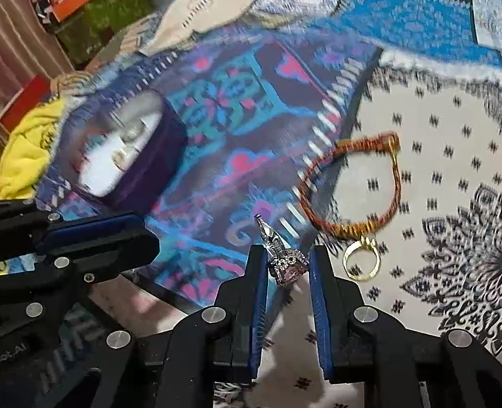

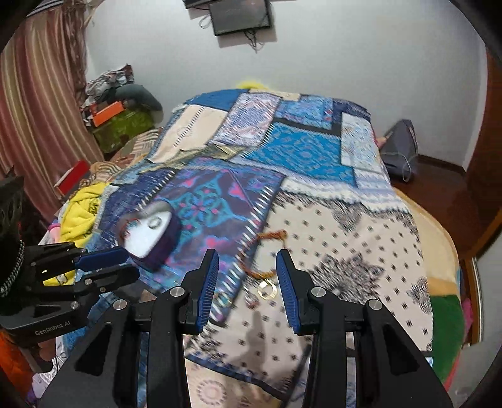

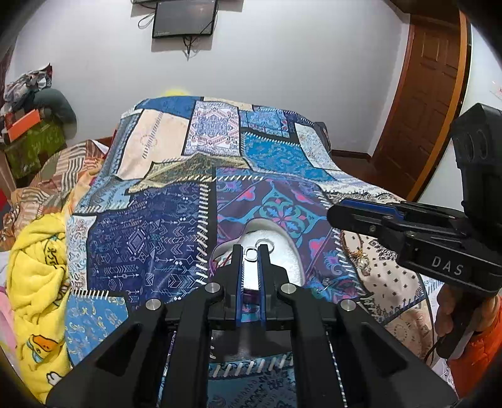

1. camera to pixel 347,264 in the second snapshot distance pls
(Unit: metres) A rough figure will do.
0.19 m, roughly.
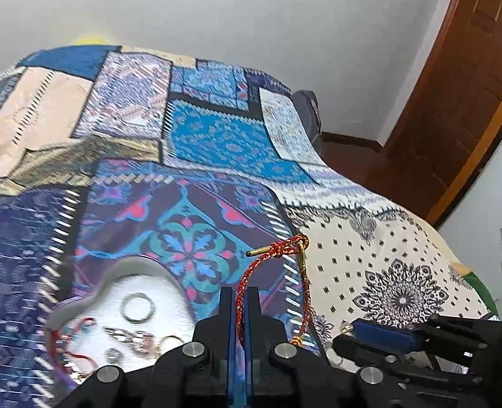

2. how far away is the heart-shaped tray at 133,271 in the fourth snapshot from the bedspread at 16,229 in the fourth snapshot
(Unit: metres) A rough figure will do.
Looks like 0.13 m.
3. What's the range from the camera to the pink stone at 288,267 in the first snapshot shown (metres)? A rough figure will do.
Looks like 0.13 m.
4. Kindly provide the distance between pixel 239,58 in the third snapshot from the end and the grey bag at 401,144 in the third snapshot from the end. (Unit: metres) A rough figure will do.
They're about 1.29 m apart.
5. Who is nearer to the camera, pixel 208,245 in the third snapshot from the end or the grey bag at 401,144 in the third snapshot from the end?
Going with pixel 208,245 in the third snapshot from the end.
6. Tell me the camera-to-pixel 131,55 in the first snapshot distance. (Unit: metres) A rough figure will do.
The depth is 0.49 m.
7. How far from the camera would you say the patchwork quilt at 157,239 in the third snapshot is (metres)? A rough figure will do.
0.21 m from the camera.
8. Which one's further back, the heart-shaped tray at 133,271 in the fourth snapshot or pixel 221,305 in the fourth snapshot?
The heart-shaped tray at 133,271 in the fourth snapshot is farther.
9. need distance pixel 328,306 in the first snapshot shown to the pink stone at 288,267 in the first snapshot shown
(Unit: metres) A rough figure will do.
Around 0.04 m.
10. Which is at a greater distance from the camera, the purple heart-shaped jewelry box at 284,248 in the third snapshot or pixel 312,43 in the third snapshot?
Pixel 312,43 in the third snapshot, by depth.
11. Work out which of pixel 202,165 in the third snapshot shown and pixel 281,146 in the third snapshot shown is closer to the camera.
Pixel 202,165 in the third snapshot shown is nearer the lens.
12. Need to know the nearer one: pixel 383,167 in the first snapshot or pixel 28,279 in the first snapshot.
That would be pixel 28,279 in the first snapshot.
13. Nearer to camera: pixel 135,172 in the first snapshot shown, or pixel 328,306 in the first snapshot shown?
That's pixel 328,306 in the first snapshot shown.
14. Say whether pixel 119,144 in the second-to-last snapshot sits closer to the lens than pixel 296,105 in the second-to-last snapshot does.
yep
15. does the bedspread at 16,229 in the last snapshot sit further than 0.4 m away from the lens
nope
